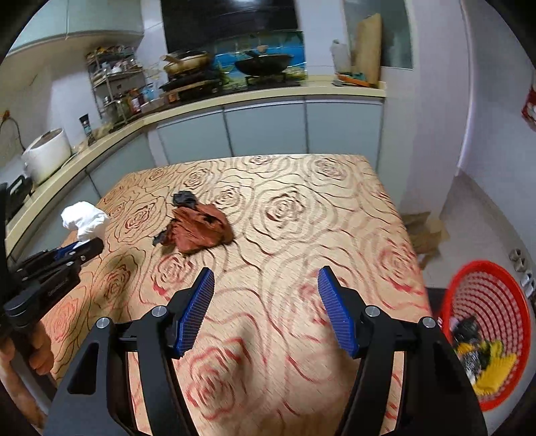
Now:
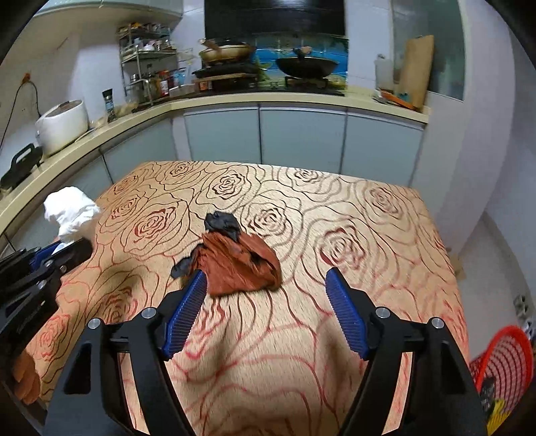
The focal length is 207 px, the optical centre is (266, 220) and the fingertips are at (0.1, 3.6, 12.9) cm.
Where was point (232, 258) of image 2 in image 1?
[194, 222]
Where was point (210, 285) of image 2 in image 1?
[180, 245]
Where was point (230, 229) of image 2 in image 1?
[189, 201]
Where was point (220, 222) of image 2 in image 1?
[182, 198]
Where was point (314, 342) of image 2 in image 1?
[260, 276]
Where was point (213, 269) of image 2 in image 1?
[182, 233]
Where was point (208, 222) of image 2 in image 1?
[175, 200]
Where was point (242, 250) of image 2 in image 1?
[199, 214]
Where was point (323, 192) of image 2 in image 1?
[273, 169]
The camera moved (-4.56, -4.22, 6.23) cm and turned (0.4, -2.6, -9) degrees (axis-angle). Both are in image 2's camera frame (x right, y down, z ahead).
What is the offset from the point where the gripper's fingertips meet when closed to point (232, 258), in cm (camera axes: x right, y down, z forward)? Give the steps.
Same point in image 1: (194, 222)
Lens distortion: small
Corrected for the turn = (194, 222) rotated by (-0.4, 2.6, 9) degrees = (205, 213)
Disparity in y = 213 - 258 = -45 px
Pixels from centre = 213 - 220 = -7 px
Depth = (focal length × move down - pixels from centre × move ahead) / disparity = (207 × (-4.22) - (-7) × 6.23) / (-45) = (-873.54 - (-43.61)) / (-45) = -829.93 / (-45) = 18.4 cm
Right of the camera = (x - centre x) × depth / focal length = (232 - 266) × 18.4 / 207 = -3.0 cm
Down from the camera = (y - centre y) × depth / focal length = (258 - 220) × 18.4 / 207 = 3.4 cm
Offset = (right, down, depth) - fingertips = (-3.0, 3.4, 18.4) - (0.1, 3.6, 12.9) = (-3.1, -0.2, 5.5) cm
If I closed now, would that point be between the fingertips? no
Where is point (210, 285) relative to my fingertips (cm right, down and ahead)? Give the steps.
Same point in image 1: (180, 245)
Lens distortion: small
Corrected for the turn = (180, 245) rotated by (-0.4, 2.6, 9) degrees = (188, 233)
Disparity in y = 233 - 285 = -52 px
Pixels from centre = 233 - 220 = 13 px
Depth = (focal length × move down - pixels from centre × move ahead) / disparity = (207 × (-4.22) - 13 × 6.23) / (-52) = (-873.54 - 80.99) / (-52) = -954.53 / (-52) = 18.4 cm
Right of the camera ≈ -5.3 cm
Down from the camera ≈ 6.2 cm
Offset = (right, down, depth) - fingertips = (-5.3, 6.2, 18.4) - (0.1, 3.6, 12.9) = (-5.4, 2.6, 5.5) cm
If I closed now, would that point be between the fingertips? no
